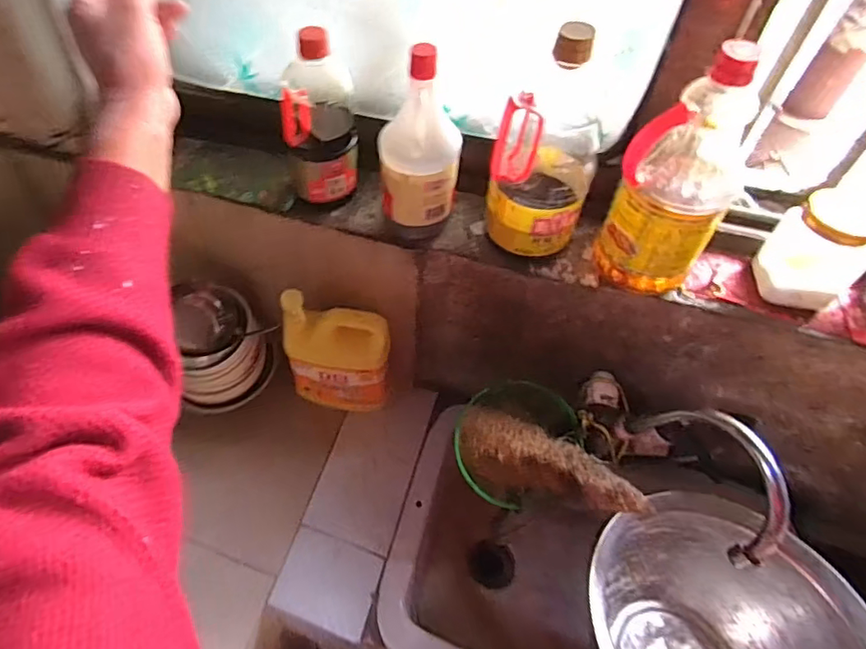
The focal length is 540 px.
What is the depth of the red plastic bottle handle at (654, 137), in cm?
49.0
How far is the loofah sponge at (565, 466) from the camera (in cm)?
63.3
